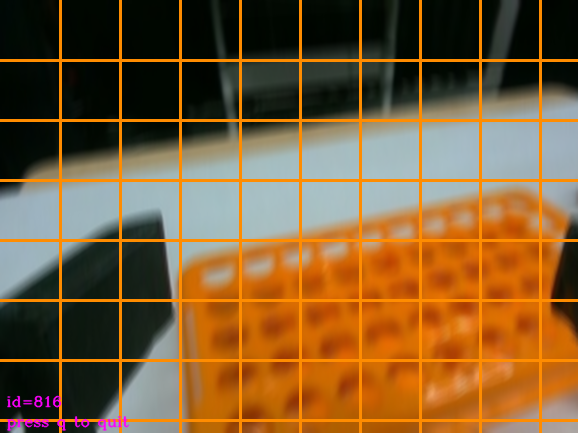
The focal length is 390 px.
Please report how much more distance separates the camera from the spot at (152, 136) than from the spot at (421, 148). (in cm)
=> The spot at (152, 136) is farther by 146.3 centimeters.
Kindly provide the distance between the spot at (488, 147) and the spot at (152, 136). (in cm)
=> About 172.7 centimeters apart.
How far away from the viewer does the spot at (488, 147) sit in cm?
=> Maybe 42.8 centimeters.
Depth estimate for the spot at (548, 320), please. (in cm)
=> Close to 17.7 centimeters.
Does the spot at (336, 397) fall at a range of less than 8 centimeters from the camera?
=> no
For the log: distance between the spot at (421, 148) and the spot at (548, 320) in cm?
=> About 28.7 centimeters apart.
